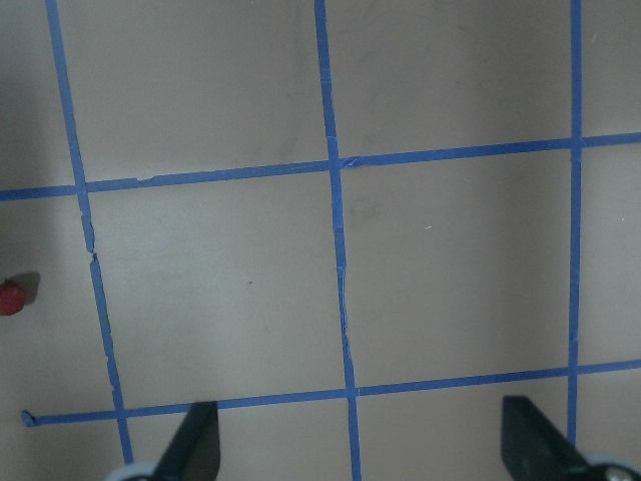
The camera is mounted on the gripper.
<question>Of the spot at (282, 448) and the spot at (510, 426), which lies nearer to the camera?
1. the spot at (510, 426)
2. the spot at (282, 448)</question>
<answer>1. the spot at (510, 426)</answer>
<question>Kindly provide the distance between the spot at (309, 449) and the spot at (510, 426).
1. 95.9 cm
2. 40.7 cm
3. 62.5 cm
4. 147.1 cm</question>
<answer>2. 40.7 cm</answer>
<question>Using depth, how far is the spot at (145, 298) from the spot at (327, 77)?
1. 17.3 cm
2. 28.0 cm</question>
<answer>2. 28.0 cm</answer>
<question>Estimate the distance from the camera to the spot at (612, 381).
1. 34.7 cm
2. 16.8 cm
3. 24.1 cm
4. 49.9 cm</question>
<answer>4. 49.9 cm</answer>
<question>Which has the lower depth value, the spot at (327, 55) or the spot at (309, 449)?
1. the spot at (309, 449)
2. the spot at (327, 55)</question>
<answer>2. the spot at (327, 55)</answer>
